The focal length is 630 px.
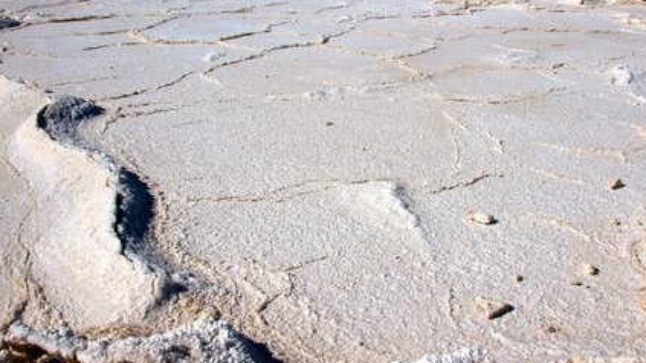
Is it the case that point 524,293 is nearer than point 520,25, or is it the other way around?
point 524,293

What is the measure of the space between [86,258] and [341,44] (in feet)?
8.12

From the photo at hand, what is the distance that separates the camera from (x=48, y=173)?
6.27 feet

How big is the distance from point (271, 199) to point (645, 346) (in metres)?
0.97

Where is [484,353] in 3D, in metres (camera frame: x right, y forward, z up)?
(0.26, 1.00, -0.27)

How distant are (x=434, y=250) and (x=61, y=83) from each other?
212 centimetres

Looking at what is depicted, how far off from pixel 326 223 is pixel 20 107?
154 cm

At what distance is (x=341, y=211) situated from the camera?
1623mm

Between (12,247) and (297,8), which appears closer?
(12,247)

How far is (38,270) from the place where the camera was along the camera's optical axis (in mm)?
1400

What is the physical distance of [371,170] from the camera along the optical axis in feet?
6.15

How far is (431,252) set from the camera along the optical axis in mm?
1417

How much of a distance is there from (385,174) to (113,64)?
1893mm

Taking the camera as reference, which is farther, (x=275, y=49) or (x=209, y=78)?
(x=275, y=49)

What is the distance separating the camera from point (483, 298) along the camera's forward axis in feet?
4.07

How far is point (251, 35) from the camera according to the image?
3.87 meters

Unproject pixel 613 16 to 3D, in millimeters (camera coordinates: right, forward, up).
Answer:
(2187, 4555, 1249)

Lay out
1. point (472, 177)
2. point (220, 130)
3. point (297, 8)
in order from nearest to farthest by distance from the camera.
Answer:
point (472, 177)
point (220, 130)
point (297, 8)

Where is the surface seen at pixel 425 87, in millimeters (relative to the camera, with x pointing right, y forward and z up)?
(448, 2726, 411)

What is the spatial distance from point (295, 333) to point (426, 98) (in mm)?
1603

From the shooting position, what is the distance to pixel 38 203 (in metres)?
1.72

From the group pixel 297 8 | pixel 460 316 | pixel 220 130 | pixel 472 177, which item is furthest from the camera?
pixel 297 8

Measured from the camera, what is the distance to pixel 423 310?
47.9 inches
